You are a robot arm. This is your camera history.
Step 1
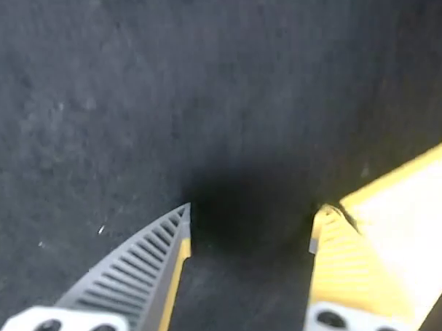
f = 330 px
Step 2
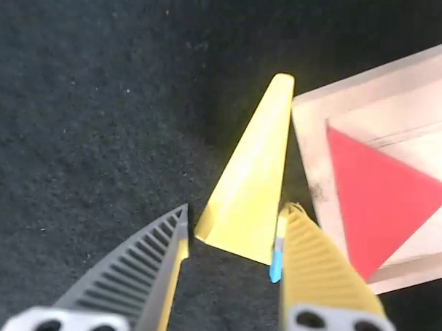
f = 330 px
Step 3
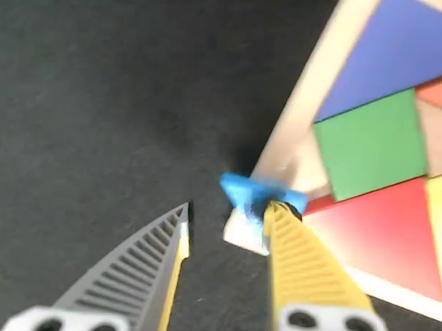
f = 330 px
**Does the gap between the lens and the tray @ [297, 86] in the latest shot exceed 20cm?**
No

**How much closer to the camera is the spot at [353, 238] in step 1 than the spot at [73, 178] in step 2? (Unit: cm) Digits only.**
2.7

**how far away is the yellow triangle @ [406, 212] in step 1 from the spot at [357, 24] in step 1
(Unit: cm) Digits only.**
6.7

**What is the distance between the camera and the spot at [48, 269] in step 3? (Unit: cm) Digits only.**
15.7

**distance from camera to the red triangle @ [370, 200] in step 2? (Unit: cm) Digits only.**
15.0

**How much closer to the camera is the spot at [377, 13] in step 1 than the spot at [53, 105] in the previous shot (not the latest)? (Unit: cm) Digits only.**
2.4

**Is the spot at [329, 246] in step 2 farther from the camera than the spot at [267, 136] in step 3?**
No

